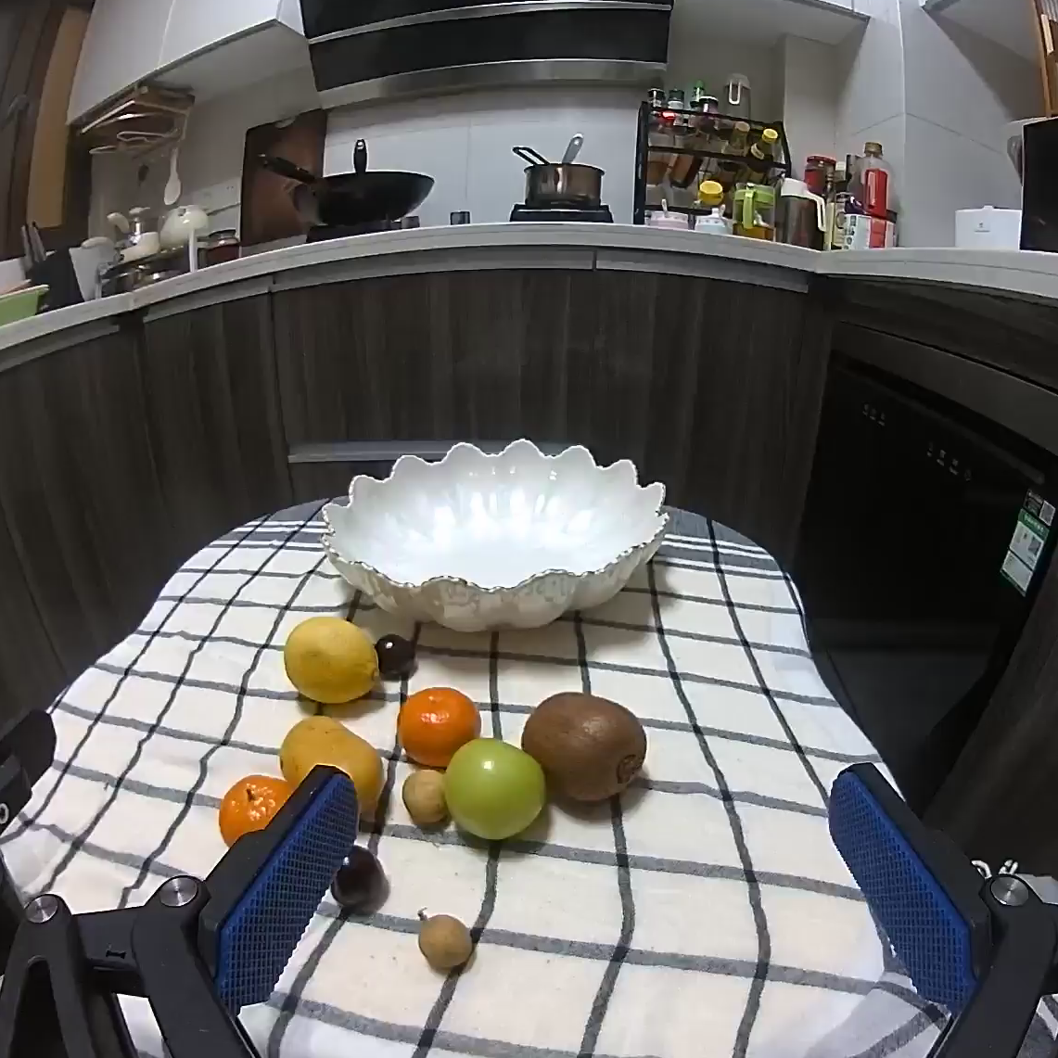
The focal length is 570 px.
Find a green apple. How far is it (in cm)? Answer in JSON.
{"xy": [494, 787], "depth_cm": 24.5}
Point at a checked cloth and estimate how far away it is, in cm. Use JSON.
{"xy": [631, 966], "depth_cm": 20.7}
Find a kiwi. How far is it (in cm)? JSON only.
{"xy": [585, 745], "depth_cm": 26.6}
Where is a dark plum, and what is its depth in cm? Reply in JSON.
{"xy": [395, 656], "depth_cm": 36.3}
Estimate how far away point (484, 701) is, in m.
0.355
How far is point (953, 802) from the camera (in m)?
0.485
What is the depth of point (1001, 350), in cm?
39.8
